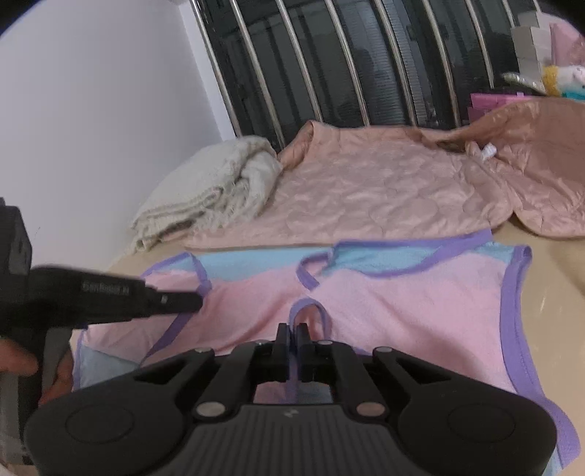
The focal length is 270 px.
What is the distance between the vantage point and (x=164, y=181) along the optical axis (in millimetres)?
562

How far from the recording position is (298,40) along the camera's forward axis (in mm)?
579

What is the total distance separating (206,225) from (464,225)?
1.264 feet

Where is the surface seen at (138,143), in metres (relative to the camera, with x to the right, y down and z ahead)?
(-0.404, -0.322, 0.586)

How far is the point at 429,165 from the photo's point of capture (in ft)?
1.42

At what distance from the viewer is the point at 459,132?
430 mm

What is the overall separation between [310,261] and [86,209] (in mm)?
522

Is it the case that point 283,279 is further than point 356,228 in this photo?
No

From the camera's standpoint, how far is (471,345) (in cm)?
14.2

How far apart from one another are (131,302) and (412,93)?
0.82 m

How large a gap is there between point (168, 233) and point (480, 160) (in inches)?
22.99

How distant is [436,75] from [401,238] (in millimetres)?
674

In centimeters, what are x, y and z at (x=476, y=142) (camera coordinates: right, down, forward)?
(36.6, -24.2, 40.5)

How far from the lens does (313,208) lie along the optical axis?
39.3 cm

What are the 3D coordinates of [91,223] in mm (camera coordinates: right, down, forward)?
(-440, -92, 477)

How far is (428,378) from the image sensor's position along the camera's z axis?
2.74 inches

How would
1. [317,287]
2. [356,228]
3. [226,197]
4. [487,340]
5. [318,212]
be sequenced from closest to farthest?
[487,340] < [317,287] < [356,228] < [318,212] < [226,197]

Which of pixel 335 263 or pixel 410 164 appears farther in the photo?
pixel 410 164

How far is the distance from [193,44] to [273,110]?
0.47 m

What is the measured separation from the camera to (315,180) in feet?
1.73

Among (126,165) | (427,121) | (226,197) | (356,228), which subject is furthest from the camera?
(427,121)

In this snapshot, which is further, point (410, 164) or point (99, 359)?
point (410, 164)

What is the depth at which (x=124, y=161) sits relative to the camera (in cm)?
55.2
